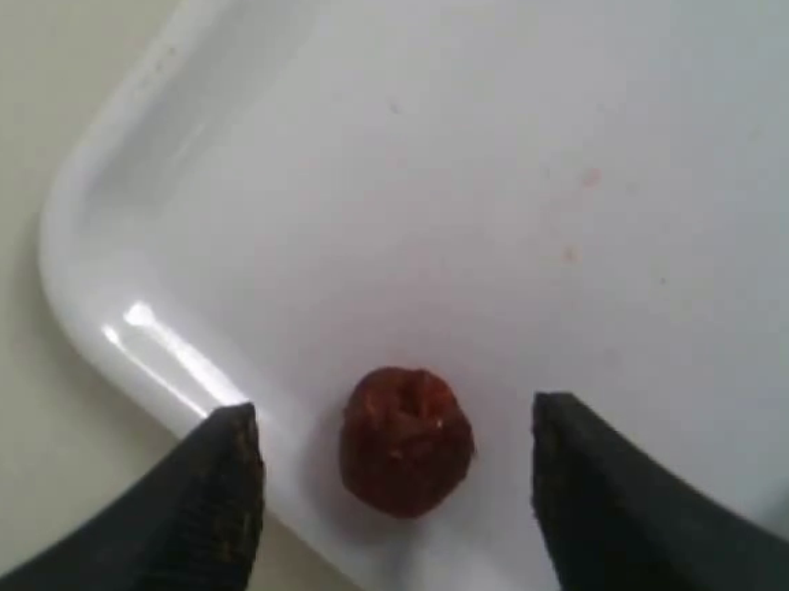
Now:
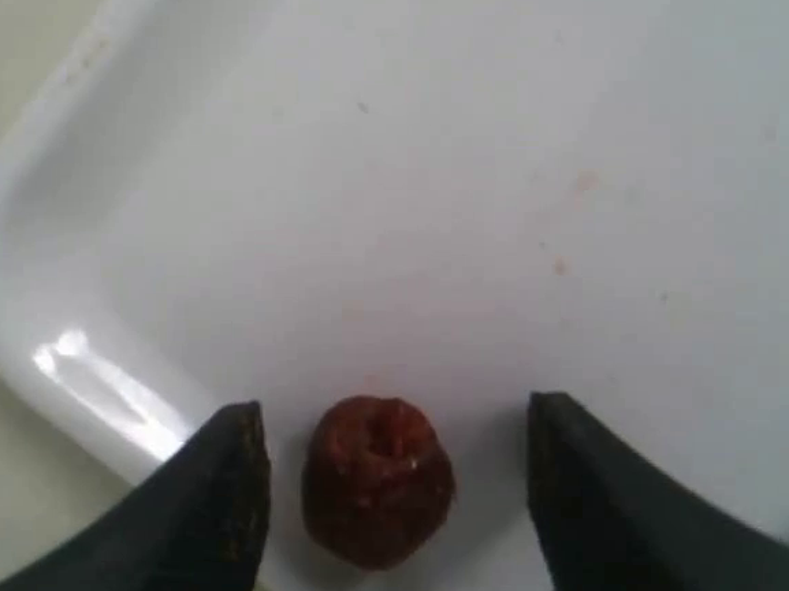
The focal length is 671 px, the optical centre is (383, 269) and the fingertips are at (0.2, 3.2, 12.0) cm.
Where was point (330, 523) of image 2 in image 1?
[365, 473]
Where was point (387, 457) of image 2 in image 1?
[415, 417]
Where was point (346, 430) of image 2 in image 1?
[379, 394]
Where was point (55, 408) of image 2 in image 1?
[121, 374]
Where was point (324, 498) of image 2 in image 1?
[359, 452]
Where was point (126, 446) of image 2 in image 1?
[183, 409]
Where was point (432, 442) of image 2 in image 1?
[454, 407]
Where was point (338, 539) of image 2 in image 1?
[371, 488]
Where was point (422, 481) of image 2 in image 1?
[446, 440]
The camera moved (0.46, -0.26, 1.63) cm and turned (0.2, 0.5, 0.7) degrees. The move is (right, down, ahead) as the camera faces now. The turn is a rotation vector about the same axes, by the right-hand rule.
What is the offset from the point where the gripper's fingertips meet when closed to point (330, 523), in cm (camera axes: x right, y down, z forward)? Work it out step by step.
Match in image 1: (365, 473)
Lens distortion: small
With the camera's turn undone = (365, 473) rotated by (-0.2, -0.5, -0.7) degrees = (362, 476)
Shift in y = 476 - 523 = -47 px
Pixels from centre = 476 - 269 = 207 px
Depth = (focal length · move down - pixels from centre · move ahead) / shift = (671 · (-0.26) - 207 · 1.63) / (-47) = (-174.46 - 337.41) / (-47) = -511.87 / (-47) = 10.9 cm
Right of the camera = (x - centre x) · depth / focal length = (330 - 383) · 10.9 / 671 = -0.9 cm
Down from the camera = (y - centre y) · depth / focal length = (523 - 269) · 10.9 / 671 = 4.1 cm
From the fingertips = (right, down, depth) - fingertips = (-0.9, 4.1, 10.9) - (0.2, 3.2, 12.0) = (-1.1, 0.9, -1.1) cm
Between the fingers? yes
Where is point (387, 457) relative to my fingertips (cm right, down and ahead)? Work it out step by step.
Match in image 1: (415, 417)
Lens distortion: small
With the camera's turn undone = (415, 417) rotated by (-0.2, -0.5, -0.7) degrees = (411, 419)
Shift in y = 419 - 457 = -38 px
Pixels from centre = 419 - 269 = 150 px
Depth = (focal length · move down - pixels from centre · move ahead) / shift = (671 · (-0.26) - 150 · 1.63) / (-38) = (-174.46 - 244.5) / (-38) = -418.96 / (-38) = 11.0 cm
Right of the camera = (x - centre x) · depth / focal length = (387 - 383) · 11.0 / 671 = 0.1 cm
Down from the camera = (y - centre y) · depth / focal length = (457 - 269) · 11.0 / 671 = 3.1 cm
From the fingertips = (right, down, depth) - fingertips = (0.1, 3.1, 11.0) - (0.2, 3.2, 12.0) = (-0.1, -0.1, -1.0) cm
Between the fingers? yes
